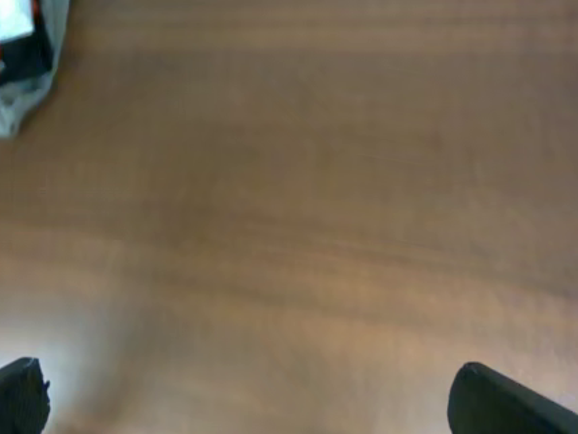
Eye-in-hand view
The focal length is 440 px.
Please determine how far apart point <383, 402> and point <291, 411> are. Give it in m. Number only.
0.099
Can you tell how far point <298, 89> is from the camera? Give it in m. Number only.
0.564
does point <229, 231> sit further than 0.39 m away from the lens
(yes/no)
yes
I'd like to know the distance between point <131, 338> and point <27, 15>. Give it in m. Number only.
0.453
